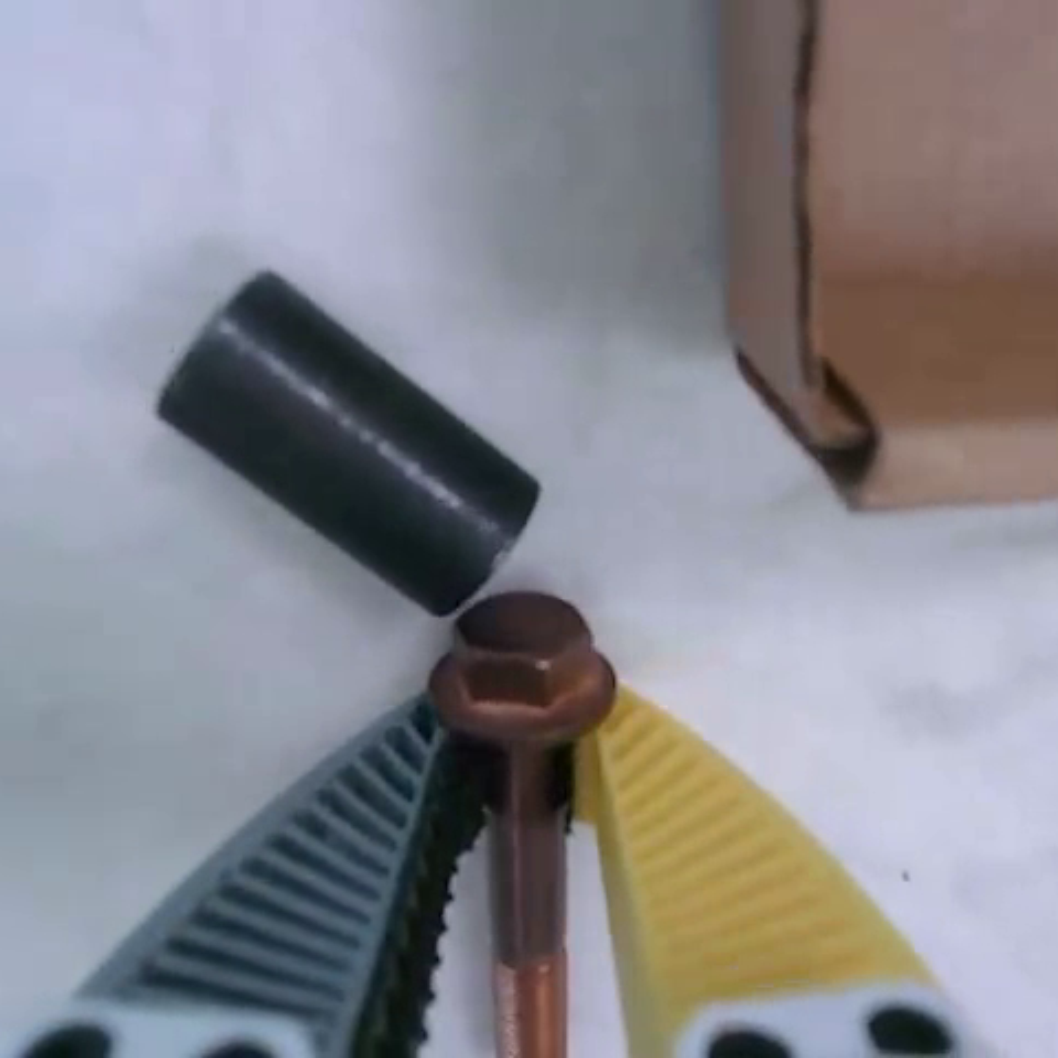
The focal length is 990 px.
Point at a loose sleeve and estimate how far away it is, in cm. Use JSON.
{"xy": [344, 441], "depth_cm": 10.1}
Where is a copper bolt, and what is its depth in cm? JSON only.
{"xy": [525, 829], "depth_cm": 11.7}
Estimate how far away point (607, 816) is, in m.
0.107
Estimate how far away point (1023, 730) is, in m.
0.129
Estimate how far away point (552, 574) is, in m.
0.123
